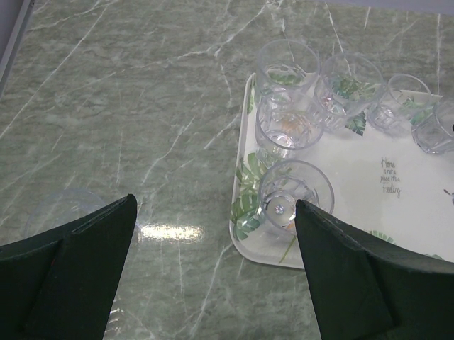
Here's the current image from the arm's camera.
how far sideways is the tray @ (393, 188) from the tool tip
25.3cm to the right

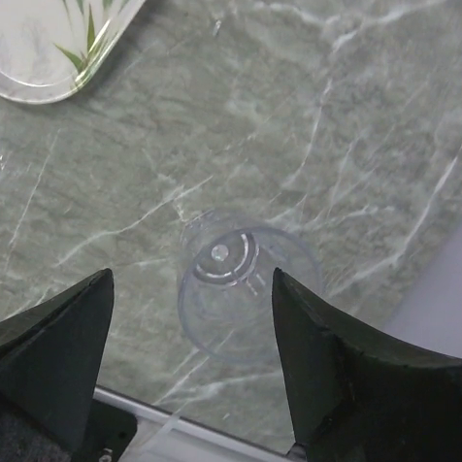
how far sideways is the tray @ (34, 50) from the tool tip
10.1cm to the left

